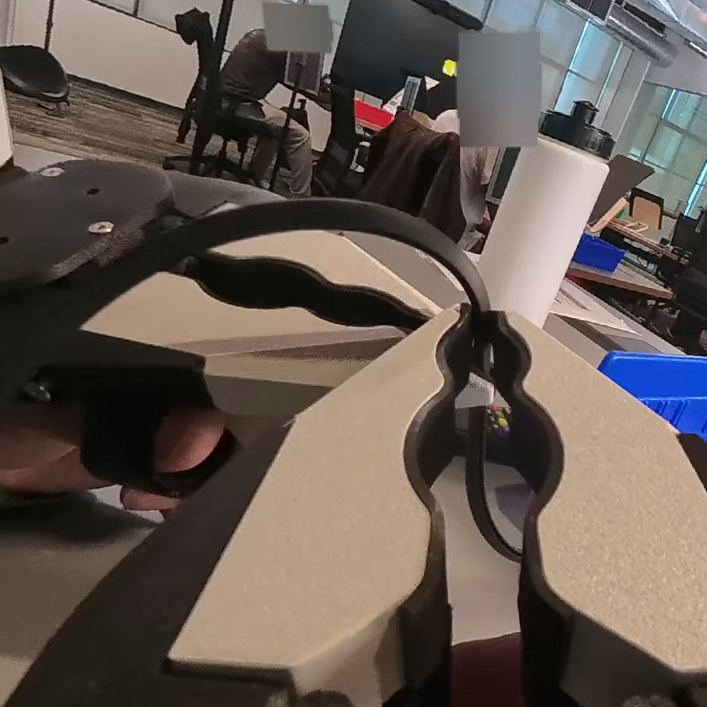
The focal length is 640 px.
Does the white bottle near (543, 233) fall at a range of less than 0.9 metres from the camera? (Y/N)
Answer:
Y
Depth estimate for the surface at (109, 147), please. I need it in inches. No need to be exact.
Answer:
Roughly 179 inches from the viewpoint.
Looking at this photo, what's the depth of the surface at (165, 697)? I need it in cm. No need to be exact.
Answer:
Its depth is about 7 centimetres.
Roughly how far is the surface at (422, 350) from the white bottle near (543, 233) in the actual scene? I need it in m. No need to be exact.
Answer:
About 0.41 metres, straight-line.
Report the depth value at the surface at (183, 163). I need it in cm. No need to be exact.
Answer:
I'd estimate 450 centimetres.
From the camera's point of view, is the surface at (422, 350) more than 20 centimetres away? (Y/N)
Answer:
N
